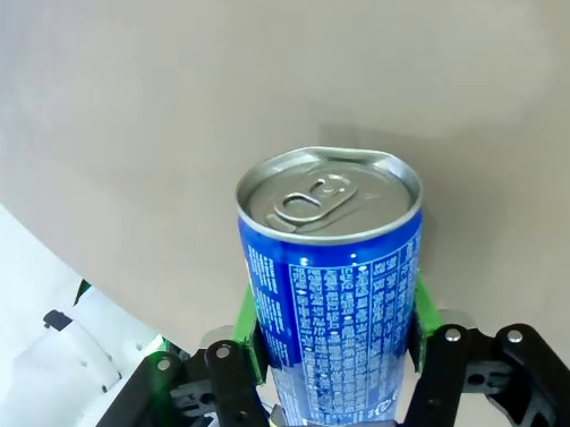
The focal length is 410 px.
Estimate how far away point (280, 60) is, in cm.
15.2
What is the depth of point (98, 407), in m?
0.38
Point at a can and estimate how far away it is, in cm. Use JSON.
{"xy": [332, 278], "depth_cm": 9.8}
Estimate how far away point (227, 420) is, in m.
0.08
